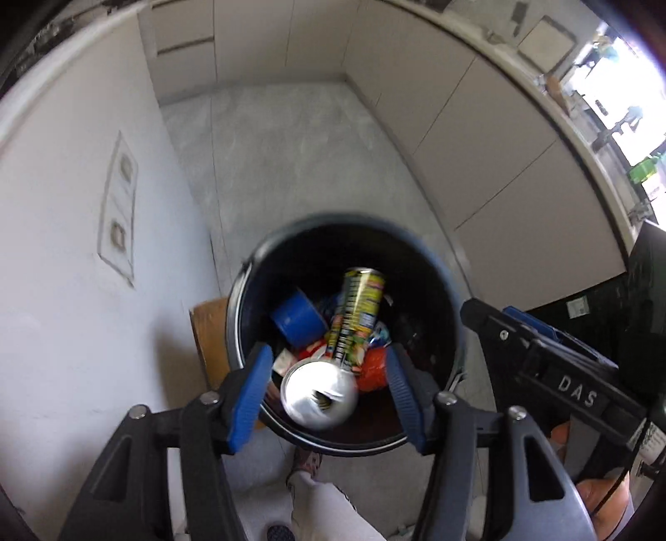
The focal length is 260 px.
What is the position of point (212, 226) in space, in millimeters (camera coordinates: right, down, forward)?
(-469, -234, 958)

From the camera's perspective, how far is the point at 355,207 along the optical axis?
1.10 meters

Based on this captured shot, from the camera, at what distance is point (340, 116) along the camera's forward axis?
1292 millimetres

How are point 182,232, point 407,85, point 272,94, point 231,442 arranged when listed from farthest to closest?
1. point 272,94
2. point 407,85
3. point 182,232
4. point 231,442

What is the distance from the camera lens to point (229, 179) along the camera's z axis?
1.04 meters

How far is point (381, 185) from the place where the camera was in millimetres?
1171

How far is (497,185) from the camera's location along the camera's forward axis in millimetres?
729

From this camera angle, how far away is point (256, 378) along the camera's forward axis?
0.317 feet

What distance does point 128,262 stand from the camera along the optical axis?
0.826 ft

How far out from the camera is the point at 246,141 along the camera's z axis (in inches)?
44.23

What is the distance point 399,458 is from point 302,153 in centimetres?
144.7

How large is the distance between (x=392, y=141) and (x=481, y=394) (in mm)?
1395

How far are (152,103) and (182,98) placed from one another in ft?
4.21

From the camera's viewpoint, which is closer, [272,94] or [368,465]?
[368,465]

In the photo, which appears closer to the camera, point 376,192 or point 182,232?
point 182,232

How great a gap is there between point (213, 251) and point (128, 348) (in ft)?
2.58

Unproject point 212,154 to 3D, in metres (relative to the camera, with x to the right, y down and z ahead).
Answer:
(-0.571, -0.645, 1.067)

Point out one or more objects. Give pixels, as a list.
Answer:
- bin (246, 291)
